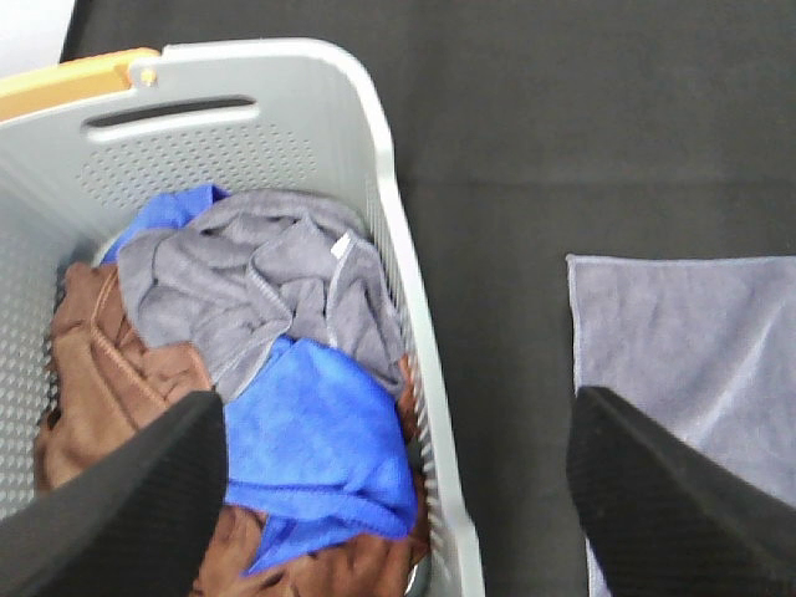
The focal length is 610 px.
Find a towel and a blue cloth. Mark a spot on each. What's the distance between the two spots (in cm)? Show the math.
Towel: at (271, 264), depth ≈ 46.4 cm
Blue cloth: at (316, 448), depth ≈ 40.7 cm
Gap in the image plane ≈ 12.9 cm
Depth gap = 46.4 − 40.7 = 5.7 cm
Distance = √(gap in the image plane² + depth gap²) = √(12.9² + 5.7²) = 14.1 cm
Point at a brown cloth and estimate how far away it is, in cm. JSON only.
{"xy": [120, 384], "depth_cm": 41.6}
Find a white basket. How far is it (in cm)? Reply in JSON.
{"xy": [289, 117], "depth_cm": 42.6}
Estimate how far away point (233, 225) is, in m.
0.468
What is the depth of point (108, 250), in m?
0.505
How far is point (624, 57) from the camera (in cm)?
59.3
